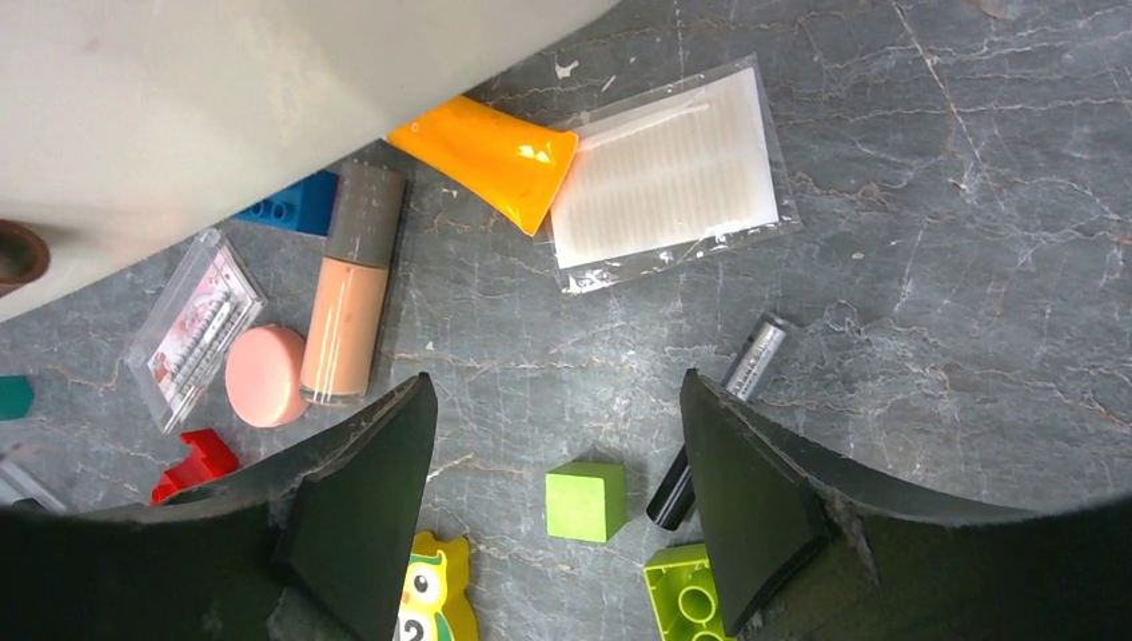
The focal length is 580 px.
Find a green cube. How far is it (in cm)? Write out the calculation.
Position in the image: (585, 501)
Edge pixels: (545, 502), (626, 502)
Size in pixels = 626 - 545 = 81 px
Physical size ≈ 3.3 cm
Depth = focal length · physical size / size in pixels = 580 · 3.3 / 81 = 23.6 cm
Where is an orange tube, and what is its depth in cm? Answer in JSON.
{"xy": [489, 154], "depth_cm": 25.0}
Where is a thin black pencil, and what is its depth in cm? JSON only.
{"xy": [674, 496], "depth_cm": 21.8}
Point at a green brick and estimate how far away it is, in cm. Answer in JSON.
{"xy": [682, 601], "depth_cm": 20.7}
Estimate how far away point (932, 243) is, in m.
0.19
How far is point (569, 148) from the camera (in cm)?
24.0
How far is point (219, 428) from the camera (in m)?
0.35
